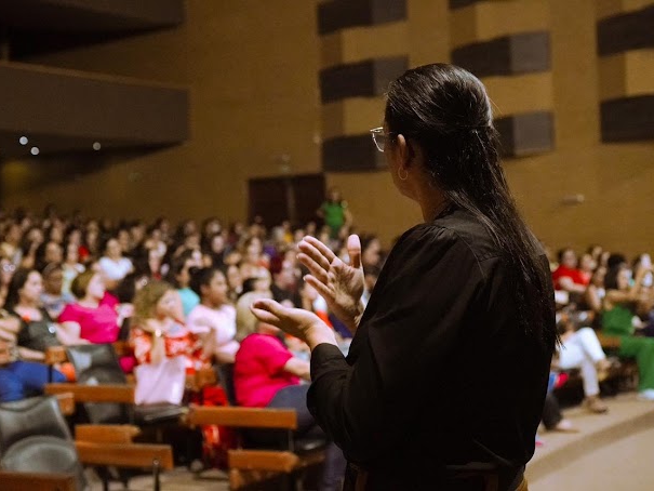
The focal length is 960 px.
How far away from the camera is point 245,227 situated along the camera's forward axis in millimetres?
13743

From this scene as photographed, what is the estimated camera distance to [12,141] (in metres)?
14.6

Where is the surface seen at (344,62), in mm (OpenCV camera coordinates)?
(242, -2566, 13424)

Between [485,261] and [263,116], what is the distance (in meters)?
13.6

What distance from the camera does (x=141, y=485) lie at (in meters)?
4.60

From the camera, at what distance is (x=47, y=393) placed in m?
4.39

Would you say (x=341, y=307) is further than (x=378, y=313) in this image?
Yes

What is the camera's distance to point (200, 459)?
507 centimetres

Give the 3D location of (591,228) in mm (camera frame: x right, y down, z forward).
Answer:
(3240, -205, 11747)

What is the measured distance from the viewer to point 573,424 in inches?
236

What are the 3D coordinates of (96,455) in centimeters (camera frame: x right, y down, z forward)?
(-98, 89, 406)

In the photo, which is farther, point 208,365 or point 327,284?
point 208,365

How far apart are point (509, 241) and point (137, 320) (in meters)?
3.78

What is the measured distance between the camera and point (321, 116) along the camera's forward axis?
13.9 metres

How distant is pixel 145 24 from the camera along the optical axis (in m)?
15.4

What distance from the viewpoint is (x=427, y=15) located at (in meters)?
12.9

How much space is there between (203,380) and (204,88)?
11172 millimetres

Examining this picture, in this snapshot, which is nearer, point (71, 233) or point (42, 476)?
point (42, 476)

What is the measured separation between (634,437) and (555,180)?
629cm

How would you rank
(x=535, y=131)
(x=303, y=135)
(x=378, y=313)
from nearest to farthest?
(x=378, y=313), (x=535, y=131), (x=303, y=135)

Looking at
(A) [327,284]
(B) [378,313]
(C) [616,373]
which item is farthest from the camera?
(C) [616,373]

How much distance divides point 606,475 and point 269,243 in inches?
242

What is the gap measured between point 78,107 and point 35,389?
981cm
